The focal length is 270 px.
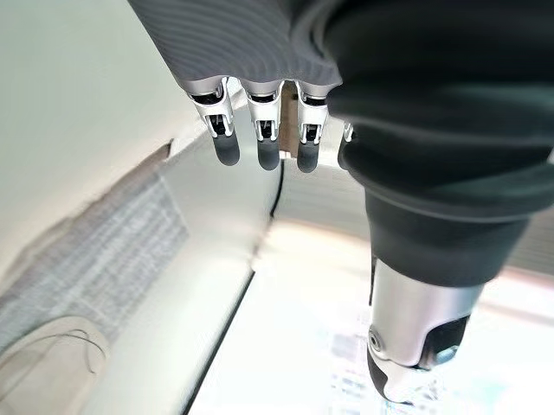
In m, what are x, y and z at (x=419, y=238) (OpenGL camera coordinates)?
(0.043, -0.005, -0.083)

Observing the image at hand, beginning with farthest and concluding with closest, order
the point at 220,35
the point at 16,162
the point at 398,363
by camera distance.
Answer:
the point at 16,162, the point at 398,363, the point at 220,35

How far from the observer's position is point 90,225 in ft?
2.62

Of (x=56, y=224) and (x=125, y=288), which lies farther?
(x=125, y=288)

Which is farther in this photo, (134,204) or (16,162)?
(134,204)

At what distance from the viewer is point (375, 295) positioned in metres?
0.13

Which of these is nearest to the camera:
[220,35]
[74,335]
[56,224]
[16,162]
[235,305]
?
[220,35]

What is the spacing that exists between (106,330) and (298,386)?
125.8cm

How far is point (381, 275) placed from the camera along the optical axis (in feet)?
0.35

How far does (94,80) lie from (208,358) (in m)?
1.92

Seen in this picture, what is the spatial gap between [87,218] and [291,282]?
64.36 inches

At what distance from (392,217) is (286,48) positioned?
58 mm

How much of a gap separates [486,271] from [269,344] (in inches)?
79.11

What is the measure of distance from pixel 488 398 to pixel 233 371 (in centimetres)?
162.4

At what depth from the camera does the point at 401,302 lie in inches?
4.48

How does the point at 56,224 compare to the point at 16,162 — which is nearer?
the point at 16,162

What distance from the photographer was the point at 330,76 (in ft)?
0.22

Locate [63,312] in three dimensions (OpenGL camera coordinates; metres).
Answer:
(-0.630, -0.261, -0.780)

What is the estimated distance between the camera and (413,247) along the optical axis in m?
0.09

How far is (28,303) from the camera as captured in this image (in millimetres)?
682

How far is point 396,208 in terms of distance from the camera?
8.2 cm

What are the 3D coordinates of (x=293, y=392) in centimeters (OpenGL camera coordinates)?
(7.1, -107.9, -170.4)

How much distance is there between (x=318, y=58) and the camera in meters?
0.06
